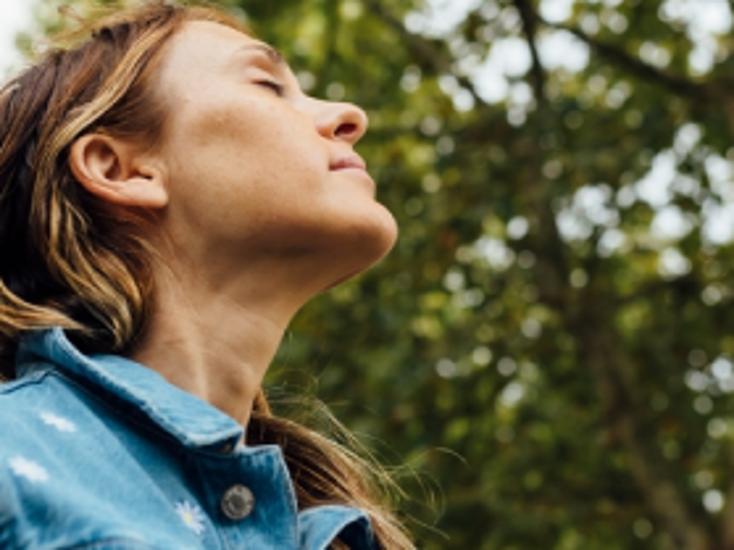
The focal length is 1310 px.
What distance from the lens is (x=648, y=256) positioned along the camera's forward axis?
8690 millimetres

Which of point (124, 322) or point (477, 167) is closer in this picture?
point (124, 322)

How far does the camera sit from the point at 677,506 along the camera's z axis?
7.18 m

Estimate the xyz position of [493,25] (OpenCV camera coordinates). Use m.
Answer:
(0.74, -1.48, 7.73)

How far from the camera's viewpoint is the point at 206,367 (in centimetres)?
182

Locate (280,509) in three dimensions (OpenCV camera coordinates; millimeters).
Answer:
(-105, 284, 1582)

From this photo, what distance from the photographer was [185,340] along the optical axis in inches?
71.0

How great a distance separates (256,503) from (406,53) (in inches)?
269

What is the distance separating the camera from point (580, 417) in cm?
838

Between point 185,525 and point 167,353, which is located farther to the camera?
point 167,353

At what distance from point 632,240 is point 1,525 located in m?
7.91

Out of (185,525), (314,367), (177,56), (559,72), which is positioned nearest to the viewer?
(185,525)

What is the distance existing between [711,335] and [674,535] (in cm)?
169

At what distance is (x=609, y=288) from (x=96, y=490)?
7.26m

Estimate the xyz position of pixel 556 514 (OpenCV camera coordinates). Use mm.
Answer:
(1161, 1469, 8035)

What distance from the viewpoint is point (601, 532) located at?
8698 mm

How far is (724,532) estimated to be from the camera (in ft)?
23.2

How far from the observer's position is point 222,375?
1836 mm

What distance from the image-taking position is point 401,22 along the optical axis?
7580 mm

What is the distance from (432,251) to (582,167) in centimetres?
103

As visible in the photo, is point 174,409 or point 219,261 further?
point 219,261

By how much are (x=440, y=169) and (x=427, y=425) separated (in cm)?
150

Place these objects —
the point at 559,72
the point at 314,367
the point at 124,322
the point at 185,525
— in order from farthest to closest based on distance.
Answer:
1. the point at 559,72
2. the point at 314,367
3. the point at 124,322
4. the point at 185,525
